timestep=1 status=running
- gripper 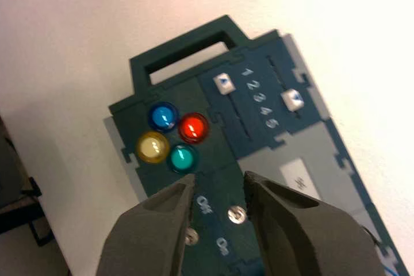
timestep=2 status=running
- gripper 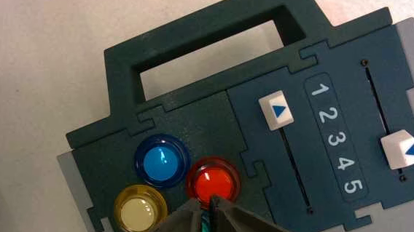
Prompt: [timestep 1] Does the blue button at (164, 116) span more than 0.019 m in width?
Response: yes

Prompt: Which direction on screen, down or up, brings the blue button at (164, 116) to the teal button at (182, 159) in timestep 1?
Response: down

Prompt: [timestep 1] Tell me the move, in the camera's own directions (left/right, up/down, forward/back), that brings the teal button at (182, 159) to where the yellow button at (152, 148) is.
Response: 0.031 m left, 0.012 m up, 0.001 m forward

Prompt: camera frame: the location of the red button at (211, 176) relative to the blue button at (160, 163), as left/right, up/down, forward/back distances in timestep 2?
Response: 0.029 m right, 0.007 m down, 0.000 m back

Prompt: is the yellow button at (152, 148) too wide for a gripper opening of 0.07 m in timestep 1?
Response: no

